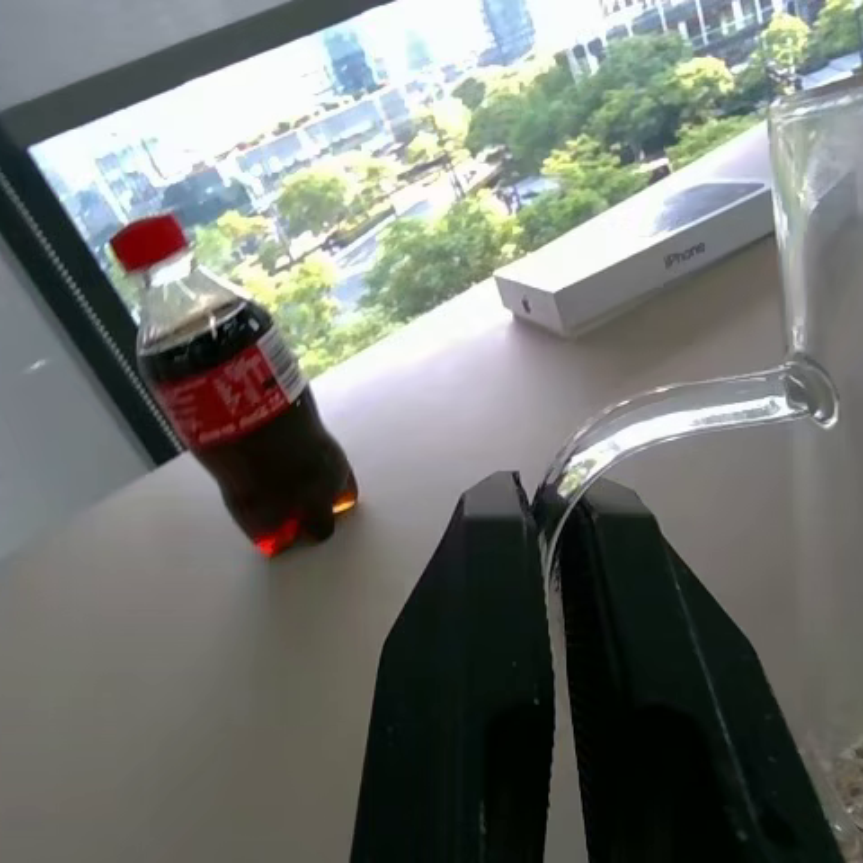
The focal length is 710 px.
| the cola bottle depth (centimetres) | 27.4 |
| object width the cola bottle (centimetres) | 5.4 |
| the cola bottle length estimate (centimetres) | 15.0 |
